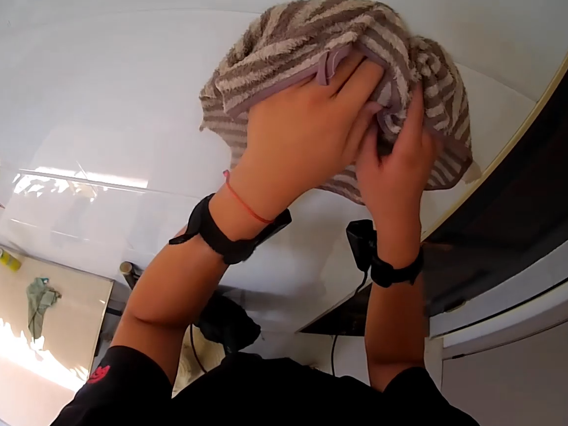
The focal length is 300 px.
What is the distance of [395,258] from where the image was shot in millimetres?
322

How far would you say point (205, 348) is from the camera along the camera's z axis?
1.020 meters

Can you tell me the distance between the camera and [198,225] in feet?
0.896

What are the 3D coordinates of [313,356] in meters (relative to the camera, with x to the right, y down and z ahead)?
(0.182, 0.768, 1.493)

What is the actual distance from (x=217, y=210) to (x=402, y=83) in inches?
7.60

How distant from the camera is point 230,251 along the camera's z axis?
284 mm

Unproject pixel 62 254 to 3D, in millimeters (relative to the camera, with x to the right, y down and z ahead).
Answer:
(-947, 192, 1045)

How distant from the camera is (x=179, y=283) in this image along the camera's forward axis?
11.80 inches

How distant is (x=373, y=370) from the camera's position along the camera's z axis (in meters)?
0.395

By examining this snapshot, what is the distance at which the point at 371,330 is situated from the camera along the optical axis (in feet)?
1.292

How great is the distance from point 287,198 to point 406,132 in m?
0.123

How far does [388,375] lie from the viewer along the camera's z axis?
353mm

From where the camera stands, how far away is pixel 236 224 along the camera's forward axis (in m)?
0.271

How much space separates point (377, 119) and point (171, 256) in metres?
0.246

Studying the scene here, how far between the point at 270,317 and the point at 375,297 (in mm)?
1253

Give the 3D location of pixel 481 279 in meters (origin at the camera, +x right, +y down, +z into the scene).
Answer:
(0.927, 0.307, 1.155)
